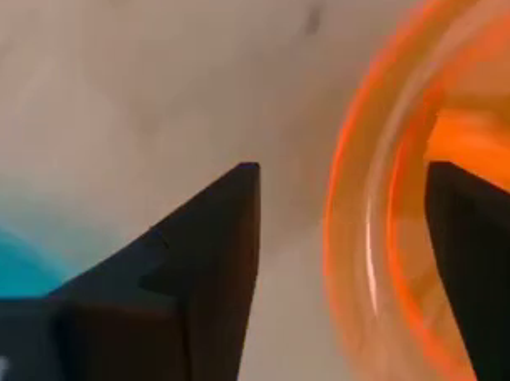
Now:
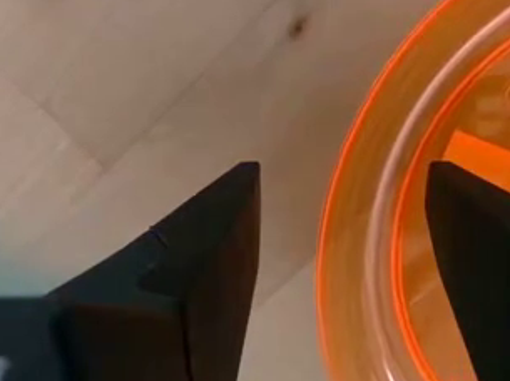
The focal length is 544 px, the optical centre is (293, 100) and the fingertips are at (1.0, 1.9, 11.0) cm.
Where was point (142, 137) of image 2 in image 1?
[179, 111]
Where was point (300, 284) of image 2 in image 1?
[306, 247]
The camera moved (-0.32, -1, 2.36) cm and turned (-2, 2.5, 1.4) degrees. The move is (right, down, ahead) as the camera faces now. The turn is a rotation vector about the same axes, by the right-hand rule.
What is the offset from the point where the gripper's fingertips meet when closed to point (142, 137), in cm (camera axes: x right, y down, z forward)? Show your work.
In image 1: (179, 111)
Lens distortion: small
With the camera's turn undone = (179, 111) rotated by (2, -2.5, -1.4) degrees = (154, 95)
Shift in y = 95 - 137 = -42 px
Pixels from centre = 95 - 100 = -5 px
Depth = (focal length * move down - pixels from centre * move ahead) / shift = (544 * (-1) - (-5) * 2.36) / (-42) = (-544 - (-11.8)) / (-42) = -532.2 / (-42) = 12.7 cm
Right of the camera = (x - centre x) * depth / focal length = (142 - 293) * 12.7 / 544 = -3.5 cm
Down from the camera = (y - centre y) * depth / focal length = (137 - 100) * 12.7 / 544 = 0.9 cm
Offset = (right, down, depth) - fingertips = (-3.5, 0.9, 12.7) - (1.0, 1.9, 11.0) = (-4.5, -1.0, 1.7) cm
Would the fingertips close on that exact spot? no
